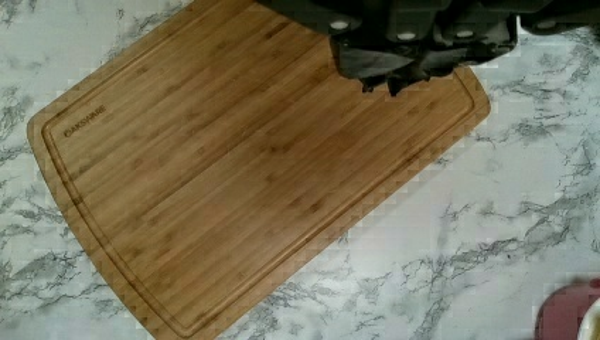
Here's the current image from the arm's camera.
Tell me how far into the scene the spot at (570, 46) sits, measured from the camera. Tell me briefly.
=> Estimated at 0.477 m.
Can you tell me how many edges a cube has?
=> A cube has twelve edges.
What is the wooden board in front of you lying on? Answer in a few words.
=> A white and grey marble-patterned surface
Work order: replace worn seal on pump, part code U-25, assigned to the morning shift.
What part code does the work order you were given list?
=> The part code is U-25.
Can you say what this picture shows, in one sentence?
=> A wooden cutting board with a groove around its edge lies on a marble-patterned surface, with a black gripper at the top and part of a dark red object in the bottom right corner.
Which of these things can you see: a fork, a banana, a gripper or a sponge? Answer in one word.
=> Gripper
How far away does the cutting board seen at (246, 163) sit from the point where this was shot? Tell me briefly.
=> Close to 0.441 m.
